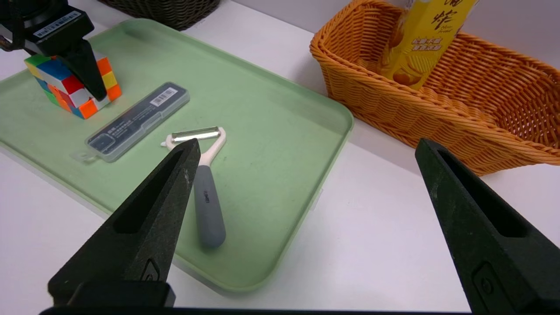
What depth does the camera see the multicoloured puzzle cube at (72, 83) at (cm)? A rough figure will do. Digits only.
29
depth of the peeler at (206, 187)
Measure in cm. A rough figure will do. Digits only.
27
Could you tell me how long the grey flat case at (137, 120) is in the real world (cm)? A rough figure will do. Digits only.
12
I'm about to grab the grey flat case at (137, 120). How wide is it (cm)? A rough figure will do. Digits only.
4
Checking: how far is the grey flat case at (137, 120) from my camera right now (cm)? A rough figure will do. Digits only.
31
